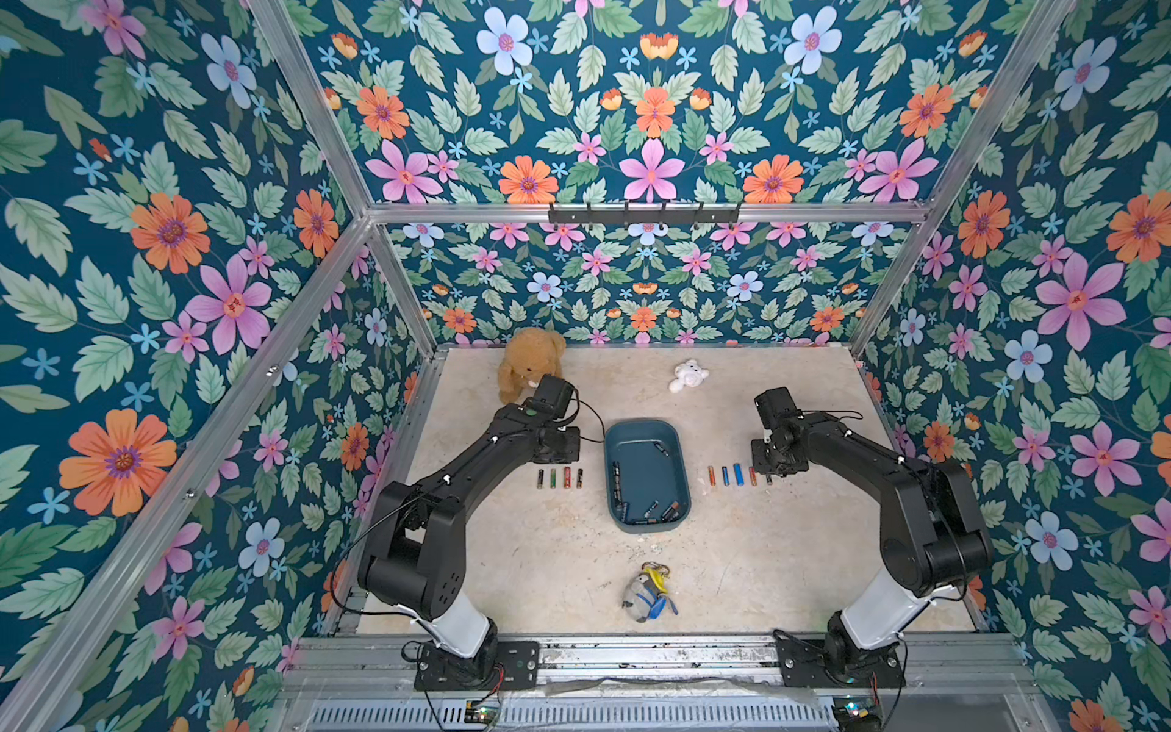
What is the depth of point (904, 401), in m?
1.076
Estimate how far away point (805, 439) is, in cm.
67.4
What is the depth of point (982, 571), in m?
0.486
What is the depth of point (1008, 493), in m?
0.793
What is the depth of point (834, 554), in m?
0.878
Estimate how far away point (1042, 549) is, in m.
0.732
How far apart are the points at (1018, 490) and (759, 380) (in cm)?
54.4
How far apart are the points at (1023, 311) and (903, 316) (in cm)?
31.9
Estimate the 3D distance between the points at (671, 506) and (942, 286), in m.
0.740
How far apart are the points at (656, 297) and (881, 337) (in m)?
0.597
